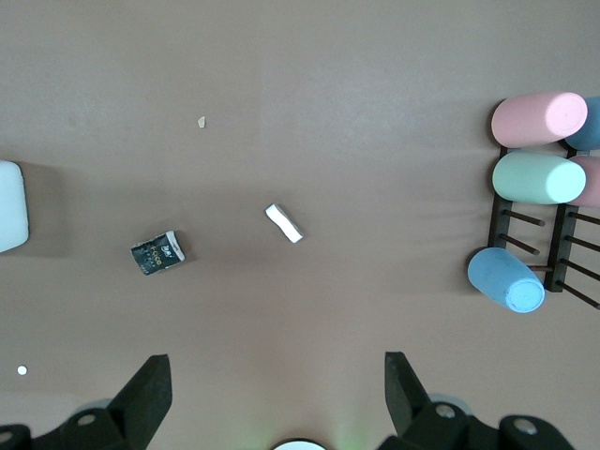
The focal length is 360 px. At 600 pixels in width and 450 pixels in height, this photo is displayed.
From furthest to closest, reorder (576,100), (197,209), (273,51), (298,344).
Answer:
(298,344), (197,209), (273,51), (576,100)

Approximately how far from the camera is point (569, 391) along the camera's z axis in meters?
0.659

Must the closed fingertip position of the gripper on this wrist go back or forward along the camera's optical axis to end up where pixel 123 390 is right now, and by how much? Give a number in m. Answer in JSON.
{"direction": "back", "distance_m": 0.045}

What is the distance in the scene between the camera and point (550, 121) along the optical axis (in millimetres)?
450

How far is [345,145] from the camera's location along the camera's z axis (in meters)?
0.572

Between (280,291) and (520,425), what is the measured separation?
1.796 ft

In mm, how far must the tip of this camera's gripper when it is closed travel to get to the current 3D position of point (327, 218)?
445

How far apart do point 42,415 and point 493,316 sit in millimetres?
869

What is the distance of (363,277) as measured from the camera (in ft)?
2.038

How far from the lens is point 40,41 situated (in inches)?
21.57

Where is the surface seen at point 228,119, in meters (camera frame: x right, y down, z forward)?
(-0.116, -0.168, 0.568)

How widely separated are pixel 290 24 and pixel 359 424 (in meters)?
0.704

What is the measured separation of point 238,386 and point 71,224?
413mm

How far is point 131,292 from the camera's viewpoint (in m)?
0.638

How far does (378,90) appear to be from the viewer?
55.3 centimetres

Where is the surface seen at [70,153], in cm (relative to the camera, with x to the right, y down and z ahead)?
(-37.7, -11.9, 58.5)

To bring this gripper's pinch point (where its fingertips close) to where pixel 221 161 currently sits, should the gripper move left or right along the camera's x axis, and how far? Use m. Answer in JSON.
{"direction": "left", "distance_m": 0.119}

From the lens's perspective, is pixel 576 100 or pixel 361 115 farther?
pixel 361 115

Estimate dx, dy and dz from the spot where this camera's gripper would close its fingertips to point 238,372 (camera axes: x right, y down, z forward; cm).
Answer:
(-10.7, 21.0, 50.4)

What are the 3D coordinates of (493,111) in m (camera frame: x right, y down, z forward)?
(0.295, -0.178, 0.555)

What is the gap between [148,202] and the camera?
0.601m

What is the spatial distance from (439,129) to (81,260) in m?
0.637

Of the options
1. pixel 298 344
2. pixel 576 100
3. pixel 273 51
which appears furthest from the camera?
pixel 298 344

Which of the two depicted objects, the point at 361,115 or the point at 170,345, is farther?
the point at 170,345

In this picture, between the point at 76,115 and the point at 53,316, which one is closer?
the point at 76,115

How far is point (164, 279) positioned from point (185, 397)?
0.783 feet

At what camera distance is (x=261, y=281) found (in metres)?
0.628
